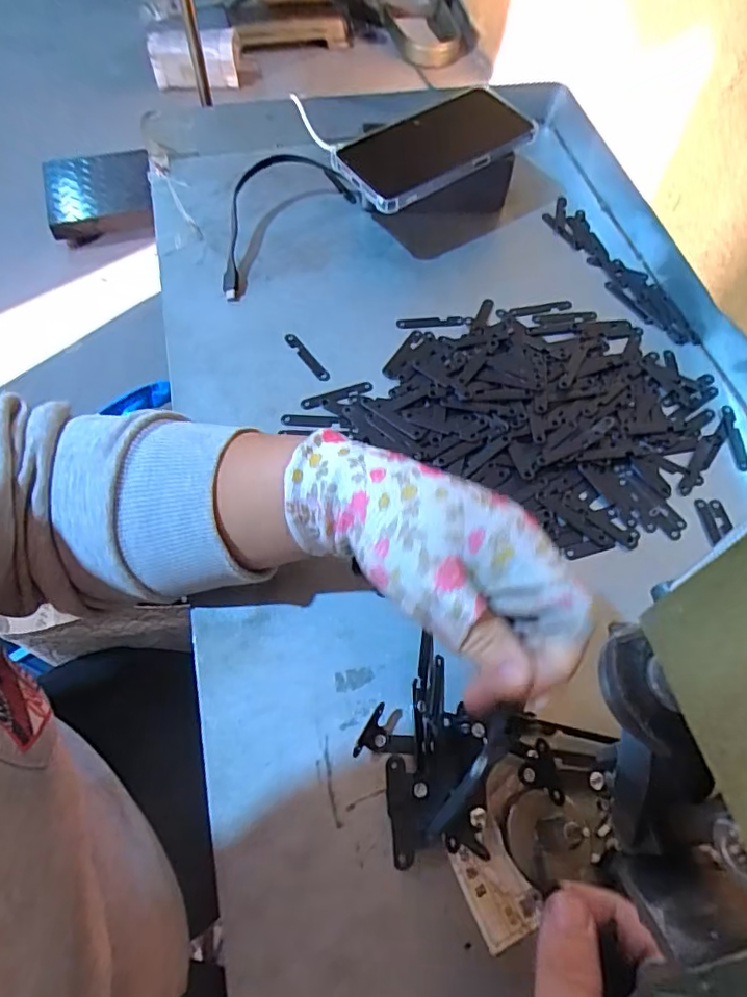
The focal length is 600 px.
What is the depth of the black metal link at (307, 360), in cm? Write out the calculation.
Edges: (286, 334), (327, 381)
True size ≈ 4.5 cm
Apparent size = √((327 - 286)² + (381 - 334)²) = 62 px
Depth = focal length × true size / apparent size = 600 × 4.5 / 62 = 43.5 cm
